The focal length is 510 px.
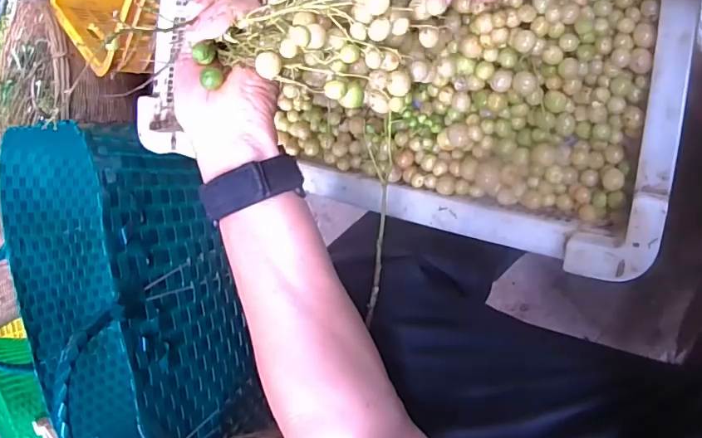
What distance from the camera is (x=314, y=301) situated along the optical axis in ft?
0.97

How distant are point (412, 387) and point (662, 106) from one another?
254 millimetres

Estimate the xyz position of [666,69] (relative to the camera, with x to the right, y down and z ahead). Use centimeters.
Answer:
(19.3, -9.4, 26.5)

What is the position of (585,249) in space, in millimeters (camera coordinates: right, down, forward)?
(150, 21, 306)

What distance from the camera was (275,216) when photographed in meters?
0.30

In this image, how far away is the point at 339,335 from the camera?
0.972 ft

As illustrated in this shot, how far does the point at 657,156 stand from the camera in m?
0.28

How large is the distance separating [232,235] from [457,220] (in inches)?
6.73

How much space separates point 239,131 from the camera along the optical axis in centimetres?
29.2

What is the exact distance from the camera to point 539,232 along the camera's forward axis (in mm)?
346

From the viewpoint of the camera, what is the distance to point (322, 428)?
285mm

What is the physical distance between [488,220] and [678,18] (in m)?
0.20

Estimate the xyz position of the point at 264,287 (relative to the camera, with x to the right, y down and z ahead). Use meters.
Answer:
(-0.052, 0.040, 0.301)

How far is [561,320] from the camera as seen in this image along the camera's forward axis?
0.69 meters

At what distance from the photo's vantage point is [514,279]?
72.0cm
